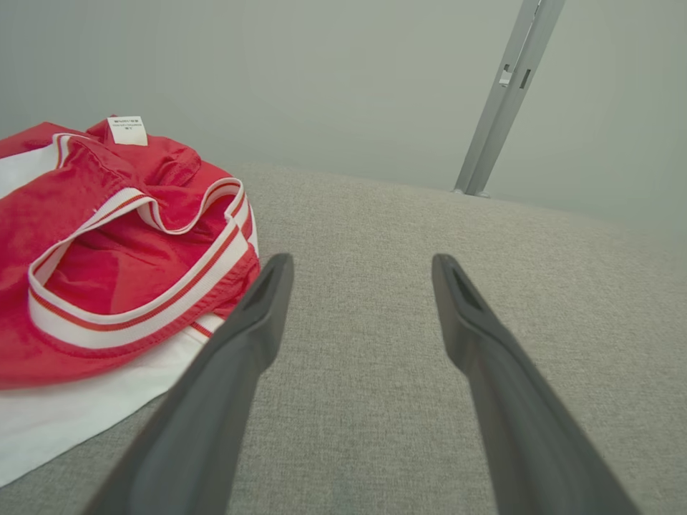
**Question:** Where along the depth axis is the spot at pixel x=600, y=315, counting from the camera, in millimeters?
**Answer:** 284 mm

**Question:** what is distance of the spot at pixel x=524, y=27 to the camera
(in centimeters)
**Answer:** 58.8 cm

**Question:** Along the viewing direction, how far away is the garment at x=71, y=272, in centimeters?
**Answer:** 21.0 cm

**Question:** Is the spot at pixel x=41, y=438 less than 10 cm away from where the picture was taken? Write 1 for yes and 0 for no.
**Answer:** 0

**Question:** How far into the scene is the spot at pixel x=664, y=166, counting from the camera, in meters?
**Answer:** 0.757 m

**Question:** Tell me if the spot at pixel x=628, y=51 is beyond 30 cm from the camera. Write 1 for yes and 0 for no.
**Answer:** 1

